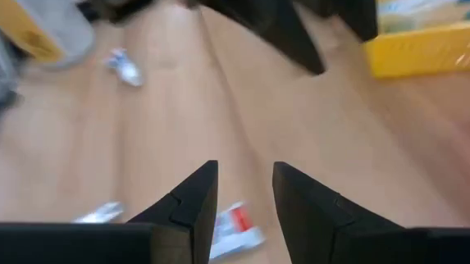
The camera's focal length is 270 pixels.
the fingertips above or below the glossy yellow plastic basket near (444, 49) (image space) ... Below.
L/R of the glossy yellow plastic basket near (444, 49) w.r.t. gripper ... Right.
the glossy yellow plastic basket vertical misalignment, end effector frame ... 3.8 centimetres up.
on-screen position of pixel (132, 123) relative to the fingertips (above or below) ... Above.
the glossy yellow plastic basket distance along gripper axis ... 13.0 centimetres.
